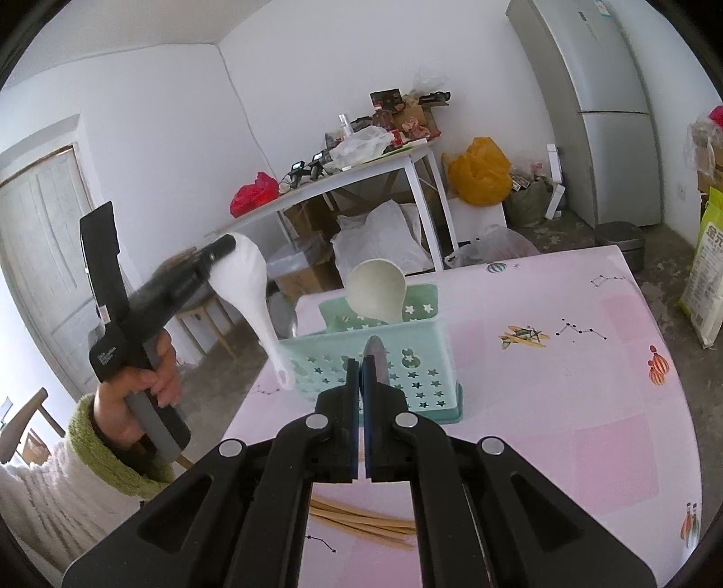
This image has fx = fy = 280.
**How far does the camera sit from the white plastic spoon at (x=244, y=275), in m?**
Roughly 0.276 m.

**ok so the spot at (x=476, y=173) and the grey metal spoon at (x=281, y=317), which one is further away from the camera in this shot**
The spot at (x=476, y=173).

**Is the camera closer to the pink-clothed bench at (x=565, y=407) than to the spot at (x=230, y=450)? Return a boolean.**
False

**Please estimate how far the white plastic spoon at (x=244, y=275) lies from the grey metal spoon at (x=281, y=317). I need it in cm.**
Roughly 6.5 cm.

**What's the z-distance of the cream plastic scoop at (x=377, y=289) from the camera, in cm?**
Roughly 25.6 cm.

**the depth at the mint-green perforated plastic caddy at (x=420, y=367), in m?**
Roughly 0.235 m.

